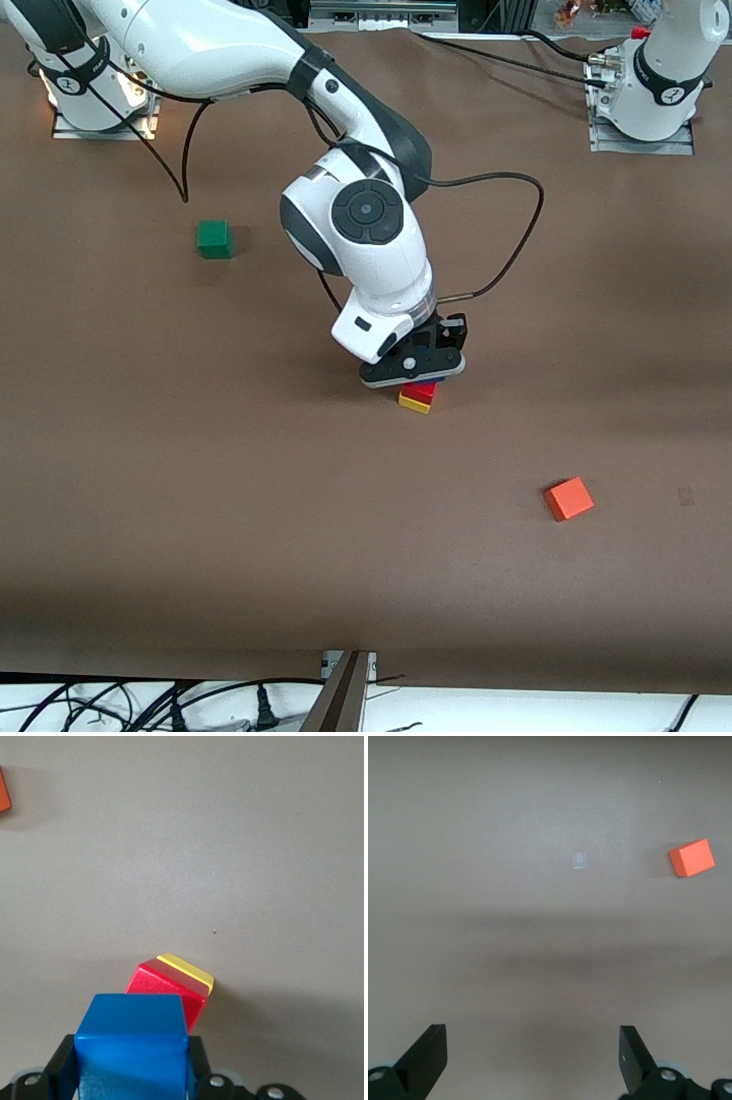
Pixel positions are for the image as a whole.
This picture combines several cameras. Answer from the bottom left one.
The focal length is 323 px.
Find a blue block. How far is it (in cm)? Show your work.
Location: (131, 1036)
Opposite edges: (76, 1060), (187, 1060)
Size in the image = 187 − 76 = 111 px
True size ≈ 4.7 cm
Depth = focal length × true size / size in the image = 323 × 4.7 / 111 = 13.7 cm
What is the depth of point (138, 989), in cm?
20.5
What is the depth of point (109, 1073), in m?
0.135
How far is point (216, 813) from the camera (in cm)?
28.9
